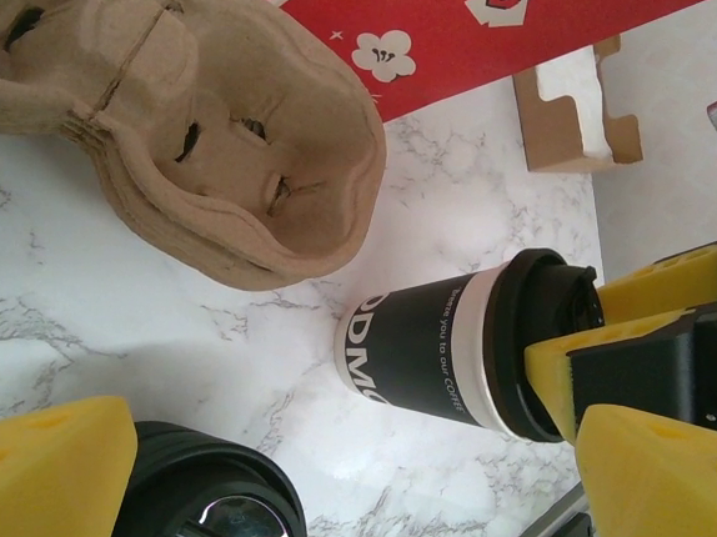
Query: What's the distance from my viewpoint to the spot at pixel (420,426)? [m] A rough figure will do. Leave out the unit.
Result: 0.34
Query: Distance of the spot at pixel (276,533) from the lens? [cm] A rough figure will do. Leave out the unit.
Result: 17
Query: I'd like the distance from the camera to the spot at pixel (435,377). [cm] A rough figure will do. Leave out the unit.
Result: 23
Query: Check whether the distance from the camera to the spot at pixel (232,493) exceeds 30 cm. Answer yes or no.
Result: No.
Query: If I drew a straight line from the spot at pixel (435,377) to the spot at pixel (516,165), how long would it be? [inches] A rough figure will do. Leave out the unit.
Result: 13
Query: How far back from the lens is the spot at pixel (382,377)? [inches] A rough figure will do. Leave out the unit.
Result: 10
